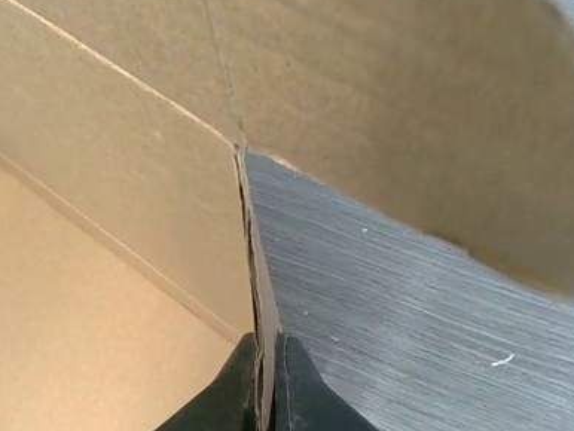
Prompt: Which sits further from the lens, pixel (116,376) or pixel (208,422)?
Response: Pixel (116,376), it's more distant.

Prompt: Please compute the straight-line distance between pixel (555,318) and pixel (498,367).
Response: About 4.0 cm.

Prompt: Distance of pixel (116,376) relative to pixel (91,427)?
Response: Best guess: 3.0 cm.

